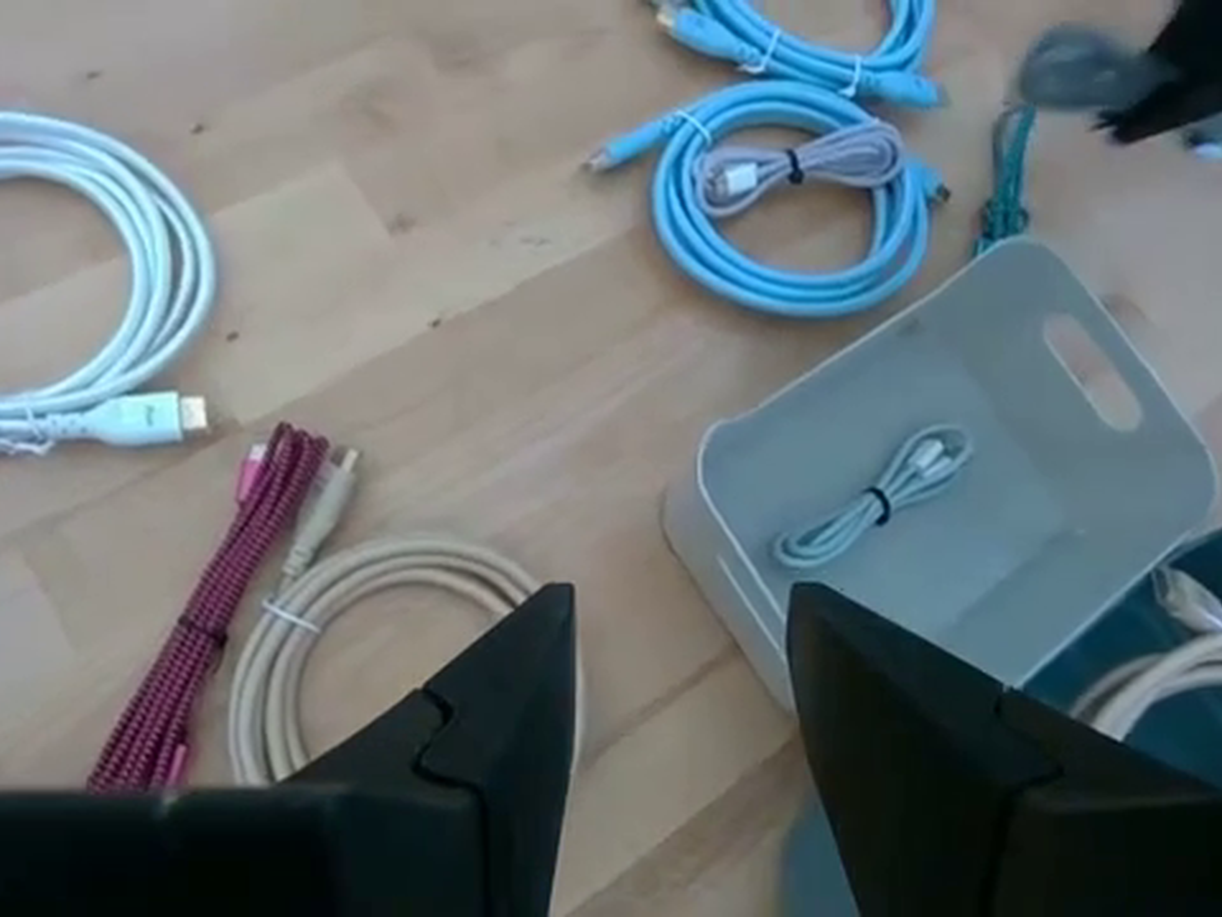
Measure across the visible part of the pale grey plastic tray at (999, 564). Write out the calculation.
Real span ≈ 20.4 cm
Edge pixels: (739, 641), (1145, 364)
Apparent span = √((1145 − 739)² + (641 − 364)²) = 491 px
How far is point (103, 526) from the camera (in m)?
0.324
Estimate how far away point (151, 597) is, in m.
0.321
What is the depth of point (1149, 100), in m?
0.333
